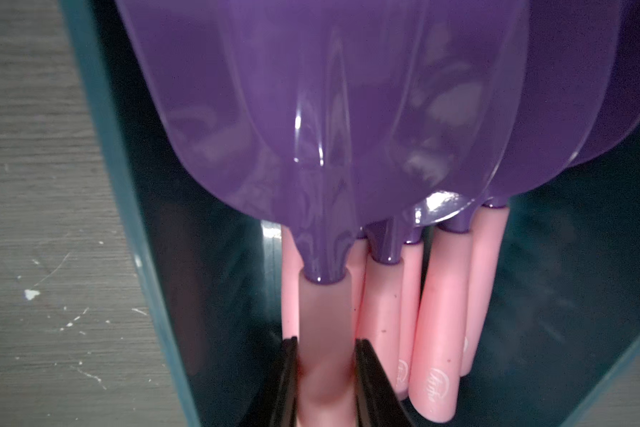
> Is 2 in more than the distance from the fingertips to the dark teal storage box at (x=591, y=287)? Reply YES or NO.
NO.
